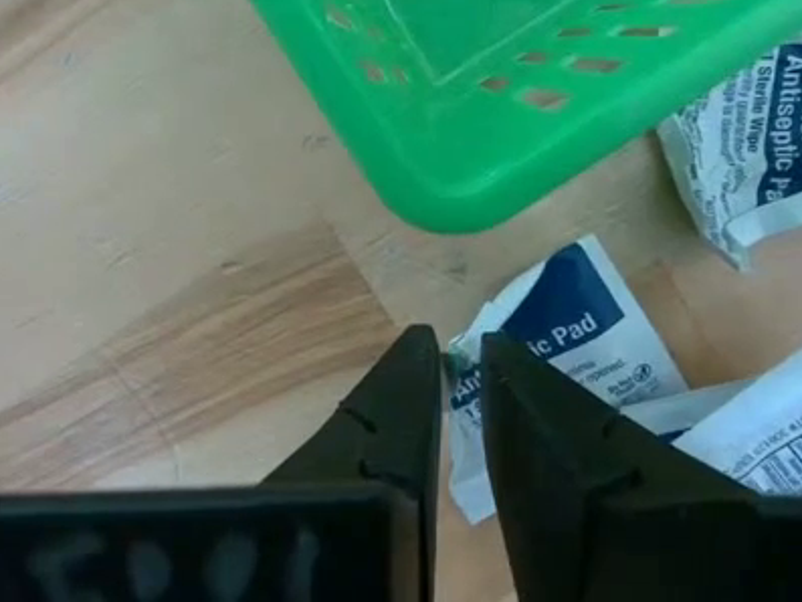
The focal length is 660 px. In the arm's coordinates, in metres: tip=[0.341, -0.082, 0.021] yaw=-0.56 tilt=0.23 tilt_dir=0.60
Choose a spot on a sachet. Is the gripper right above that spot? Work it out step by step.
Sachet: at (562, 346)
Where the gripper would land: (452, 334)
Error right in the picture ≈ 0.020 m
Error up in the picture ≈ -0.002 m
Picture right, in the arm's axes = (cos(yaw), sin(yaw)) = (cos(-0.56), sin(-0.56)) = (0.847, -0.531)
Picture up, in the arm's axes = (-sin(yaw), cos(yaw)) = (0.531, 0.847)
Move = error right × picture right + error up × picture up = 0.020 × (0.847, -0.531) + (-0.002) × (0.531, 0.847) = (0.016, -0.012) m
New position = tip + move = (0.341, -0.082) + (0.016, -0.012) = (0.357, -0.094) m
Length of the move = √(0.016² + (-0.012)²) = 0.02000 m
Lined up (within 0.02 m)? 0.02000 ≥ 0.02, so no
